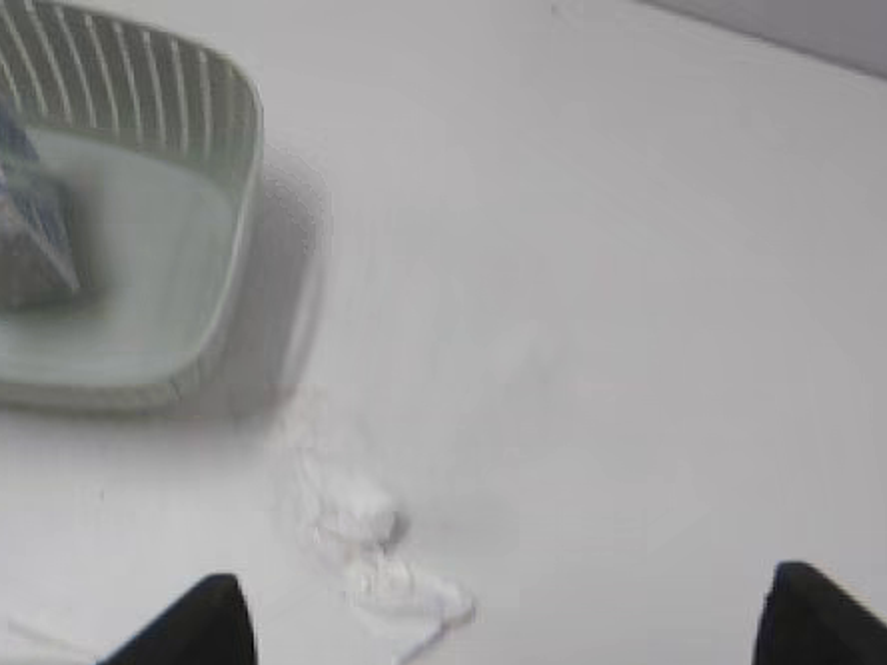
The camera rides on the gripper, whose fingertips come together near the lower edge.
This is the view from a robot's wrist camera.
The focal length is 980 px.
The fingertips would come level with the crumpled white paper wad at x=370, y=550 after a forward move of 27 centimetres.
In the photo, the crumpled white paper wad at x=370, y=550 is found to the left of the gripper.
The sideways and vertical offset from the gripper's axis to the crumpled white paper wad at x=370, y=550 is 6 centimetres left and 15 centimetres down.
